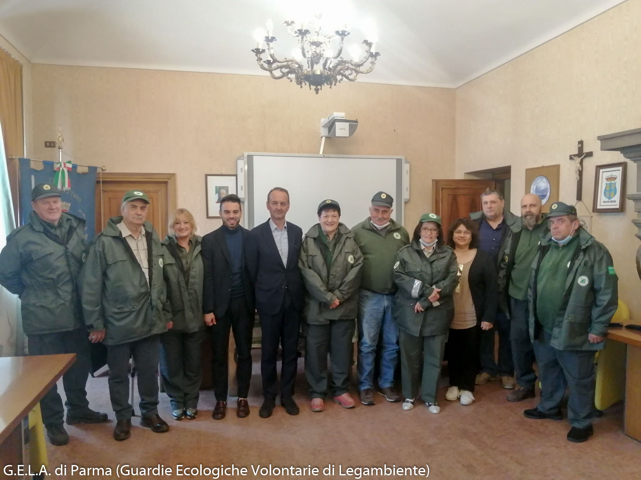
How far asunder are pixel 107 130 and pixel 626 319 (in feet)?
16.1

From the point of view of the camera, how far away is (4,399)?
5.12 ft

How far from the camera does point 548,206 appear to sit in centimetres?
409

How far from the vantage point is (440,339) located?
9.57 feet

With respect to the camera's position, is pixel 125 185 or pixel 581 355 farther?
pixel 125 185

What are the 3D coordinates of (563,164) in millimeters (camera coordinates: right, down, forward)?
(2097, -650, 3883)

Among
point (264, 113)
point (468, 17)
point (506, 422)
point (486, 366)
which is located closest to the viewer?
point (506, 422)

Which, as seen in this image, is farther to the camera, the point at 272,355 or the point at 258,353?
the point at 258,353

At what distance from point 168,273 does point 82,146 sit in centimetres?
272

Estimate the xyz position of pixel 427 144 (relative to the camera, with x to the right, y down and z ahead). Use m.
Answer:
(1.29, -1.15, 5.41)

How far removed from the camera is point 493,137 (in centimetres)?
482

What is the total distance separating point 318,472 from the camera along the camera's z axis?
2.27 m

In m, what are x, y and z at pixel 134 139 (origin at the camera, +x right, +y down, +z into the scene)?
(-1.96, -1.06, 4.73)

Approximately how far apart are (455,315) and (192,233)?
1.84 meters

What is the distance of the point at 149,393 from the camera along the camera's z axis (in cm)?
270

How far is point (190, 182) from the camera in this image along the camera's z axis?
15.9ft

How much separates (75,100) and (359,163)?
3041 millimetres

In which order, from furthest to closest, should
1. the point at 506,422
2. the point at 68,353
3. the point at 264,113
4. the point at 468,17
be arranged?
the point at 264,113 → the point at 468,17 → the point at 506,422 → the point at 68,353

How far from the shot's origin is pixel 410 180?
5371mm

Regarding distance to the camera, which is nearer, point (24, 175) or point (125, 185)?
point (24, 175)

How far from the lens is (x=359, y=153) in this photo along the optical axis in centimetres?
523

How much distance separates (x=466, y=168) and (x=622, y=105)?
2077mm

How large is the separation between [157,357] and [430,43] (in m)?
4.23
